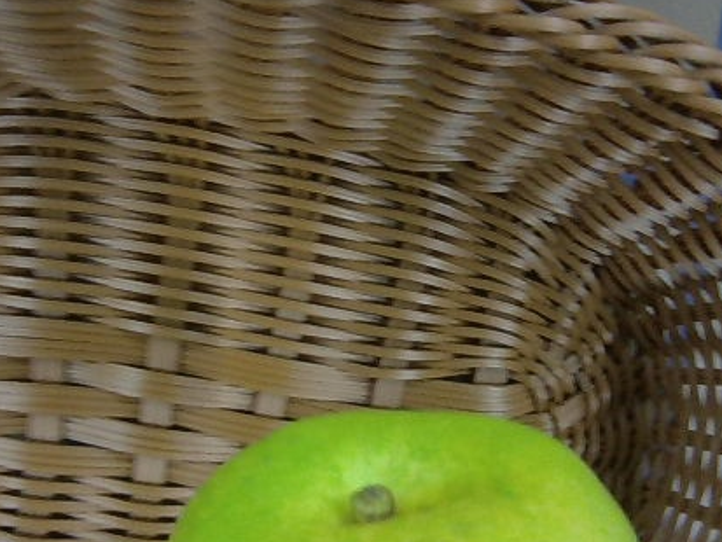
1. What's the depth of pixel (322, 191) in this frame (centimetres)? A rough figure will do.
24
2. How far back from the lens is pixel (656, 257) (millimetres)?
246
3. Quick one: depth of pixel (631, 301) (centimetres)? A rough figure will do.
26
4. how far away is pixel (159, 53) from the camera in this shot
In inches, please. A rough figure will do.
8
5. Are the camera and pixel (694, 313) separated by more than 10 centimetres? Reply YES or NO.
YES
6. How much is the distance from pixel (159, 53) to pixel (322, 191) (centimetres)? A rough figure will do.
6
